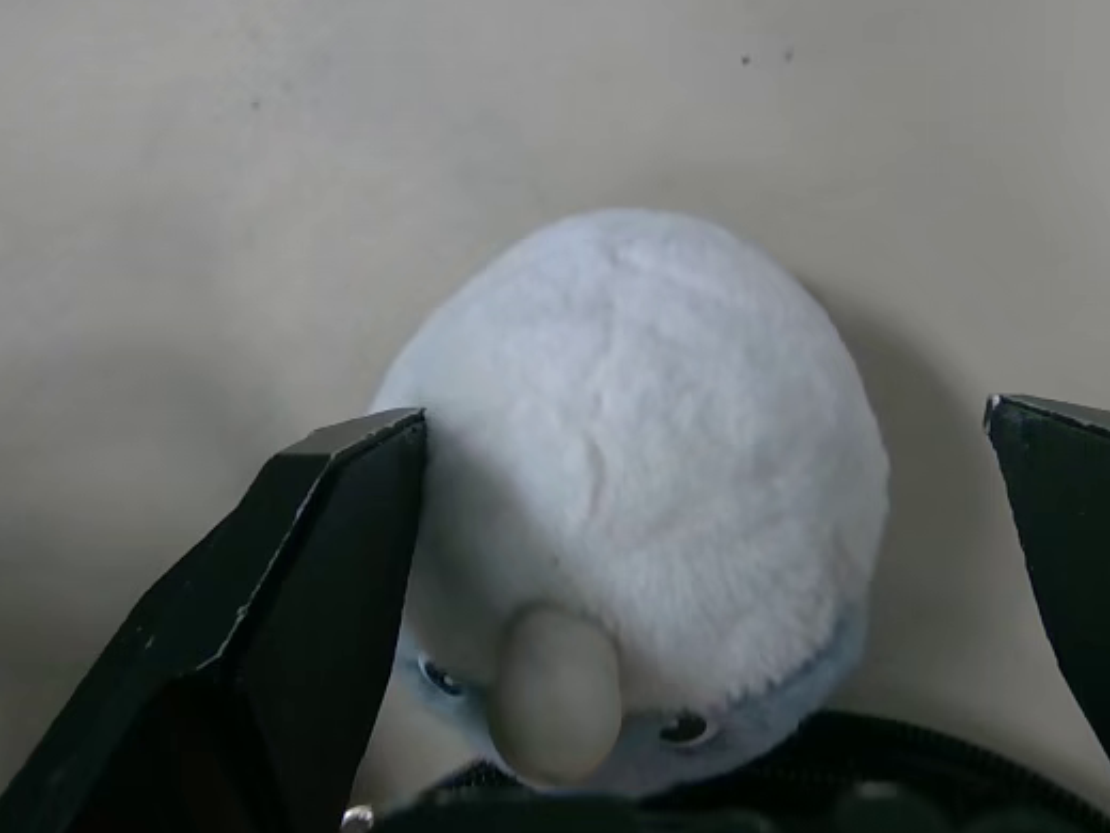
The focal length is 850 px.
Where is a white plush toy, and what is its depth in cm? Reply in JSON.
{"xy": [658, 479], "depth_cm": 9.4}
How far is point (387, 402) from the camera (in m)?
0.101
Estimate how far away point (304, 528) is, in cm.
6.9
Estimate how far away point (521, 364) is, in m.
0.102
